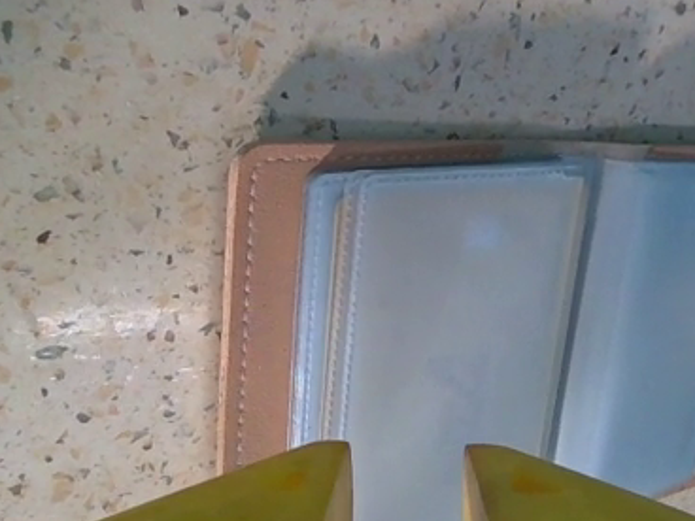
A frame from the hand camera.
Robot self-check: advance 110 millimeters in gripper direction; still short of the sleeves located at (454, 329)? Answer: No
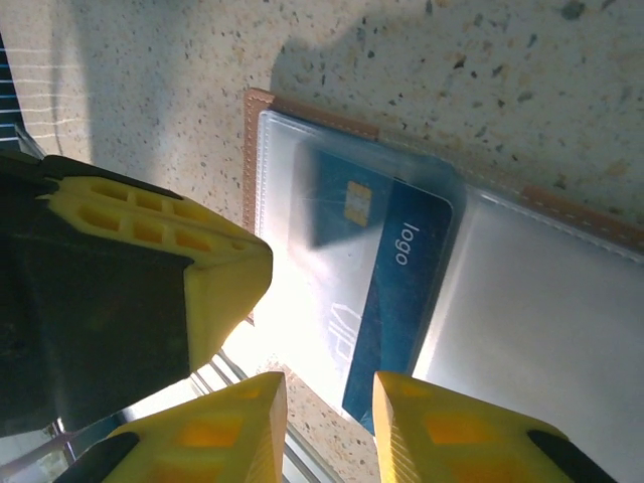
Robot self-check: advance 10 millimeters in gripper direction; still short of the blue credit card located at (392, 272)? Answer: Yes
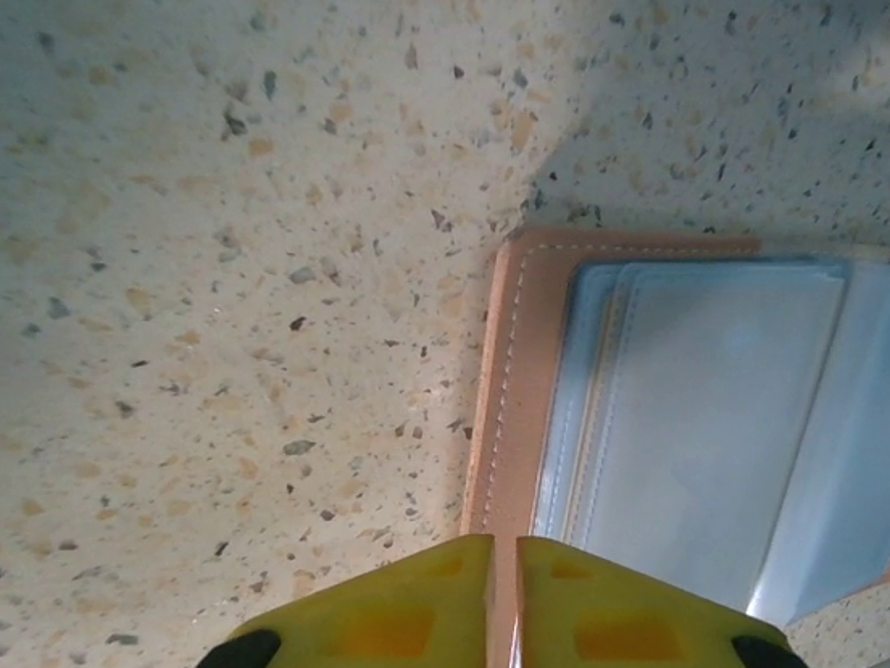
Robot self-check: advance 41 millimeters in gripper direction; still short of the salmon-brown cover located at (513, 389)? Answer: No
